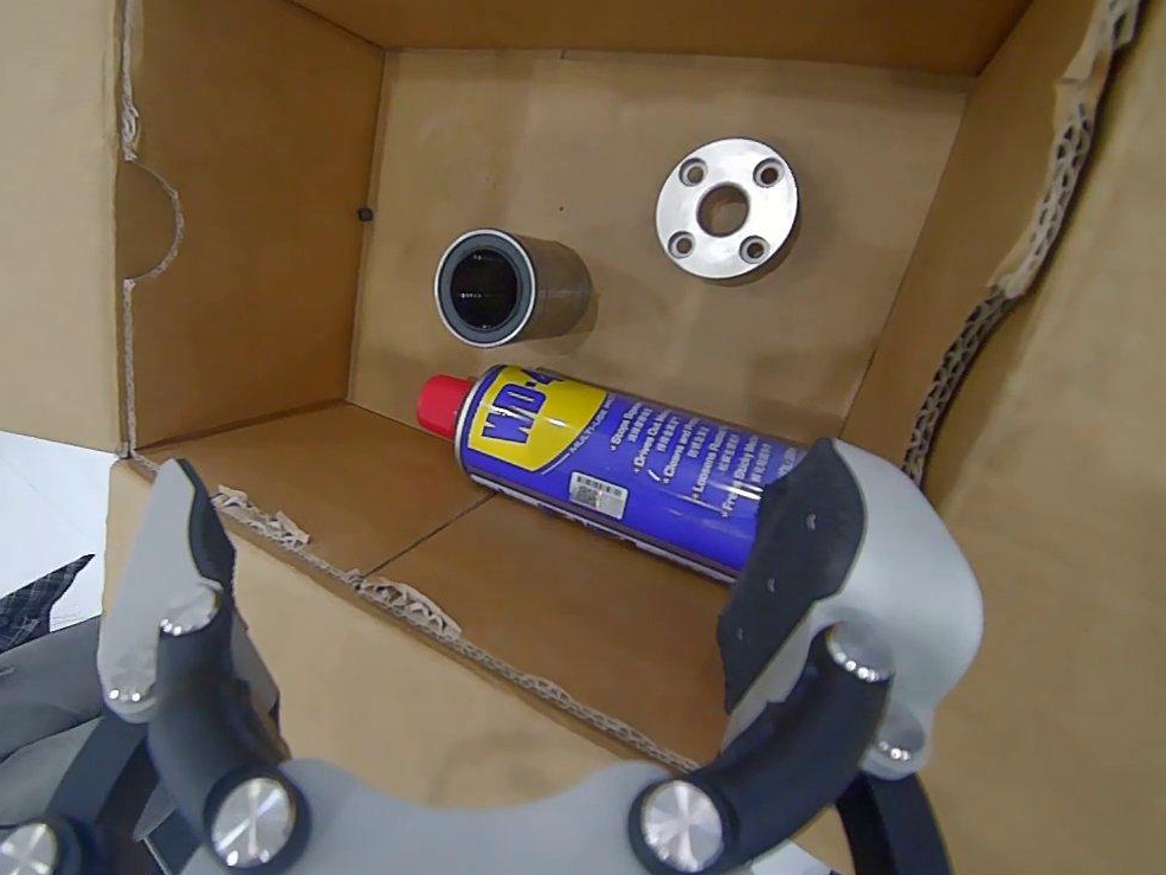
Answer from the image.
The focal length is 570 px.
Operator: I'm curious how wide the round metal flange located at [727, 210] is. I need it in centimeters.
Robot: 5.8 centimeters
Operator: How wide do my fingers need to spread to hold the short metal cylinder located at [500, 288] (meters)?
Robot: 0.045 meters
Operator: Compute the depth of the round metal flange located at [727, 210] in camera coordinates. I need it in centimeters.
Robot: 25.2 centimeters
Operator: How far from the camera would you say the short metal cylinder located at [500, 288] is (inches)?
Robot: 11.0 inches
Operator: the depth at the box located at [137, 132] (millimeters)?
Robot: 226 millimeters
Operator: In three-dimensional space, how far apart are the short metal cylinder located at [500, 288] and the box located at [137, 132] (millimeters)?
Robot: 169 millimeters
